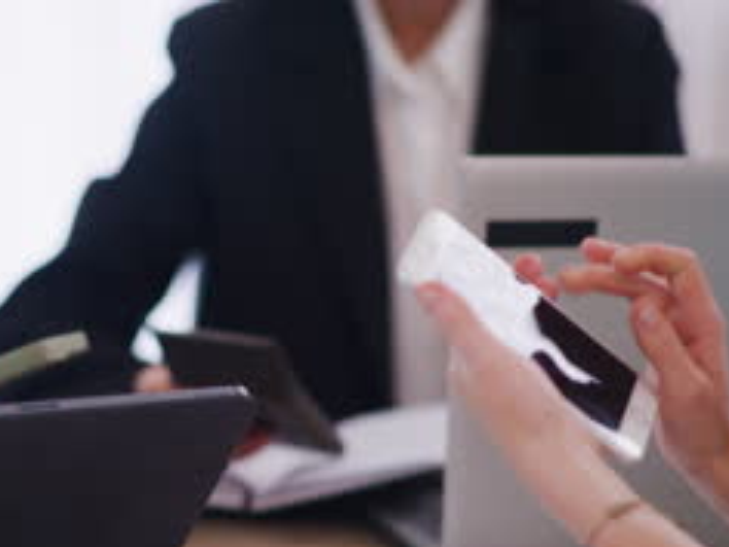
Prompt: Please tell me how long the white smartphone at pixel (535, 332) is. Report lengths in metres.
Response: 0.153 meters

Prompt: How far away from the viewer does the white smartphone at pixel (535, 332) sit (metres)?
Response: 1.197 meters

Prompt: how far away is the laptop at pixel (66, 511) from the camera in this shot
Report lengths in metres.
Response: 1.180 meters

